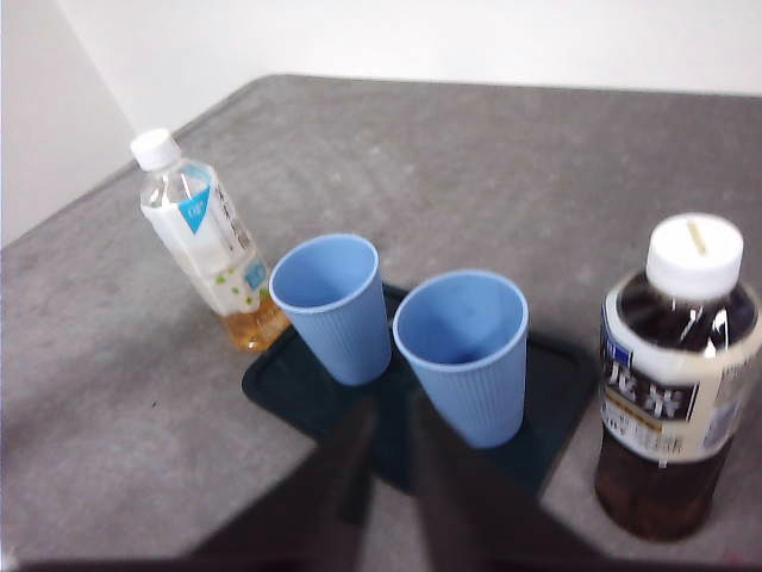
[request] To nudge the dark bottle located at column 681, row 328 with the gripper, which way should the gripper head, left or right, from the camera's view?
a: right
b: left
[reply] a
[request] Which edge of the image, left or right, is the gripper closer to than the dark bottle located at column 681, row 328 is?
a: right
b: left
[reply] b
